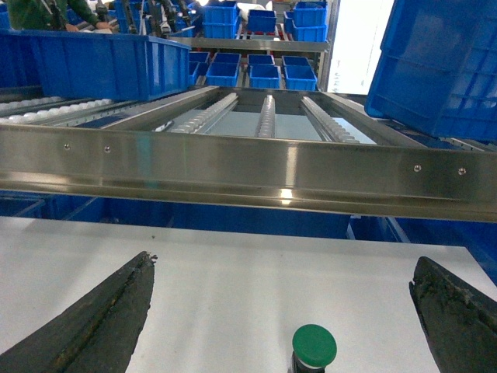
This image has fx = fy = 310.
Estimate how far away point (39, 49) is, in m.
0.860
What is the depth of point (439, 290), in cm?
8.7
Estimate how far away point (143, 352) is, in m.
0.332
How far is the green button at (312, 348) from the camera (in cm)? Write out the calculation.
Real size ≈ 3.8 cm
Edges: (292, 348), (336, 348)
Size in pixels = 336 − 292 = 44 px
Depth = focal length × real size ÷ size in pixels = 310 × 3.8 ÷ 44 = 26.8 cm
